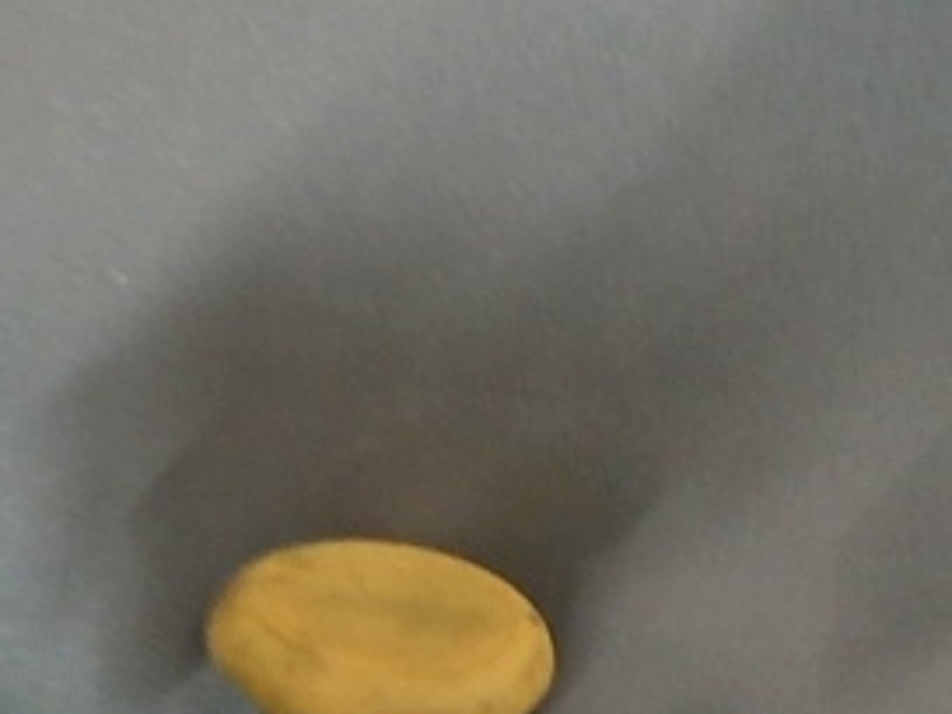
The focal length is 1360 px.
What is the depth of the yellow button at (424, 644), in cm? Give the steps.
Physical span ≈ 3.8 cm
Edge pixels: (208, 644), (551, 644)
Span in pixels = 551 − 208 = 343 px
Distance = focal length × physical span ÷ span in pixels = 1360 × 3.8 ÷ 343 = 15.1 cm
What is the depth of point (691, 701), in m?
0.172
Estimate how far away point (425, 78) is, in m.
0.161
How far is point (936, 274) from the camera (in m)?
0.163
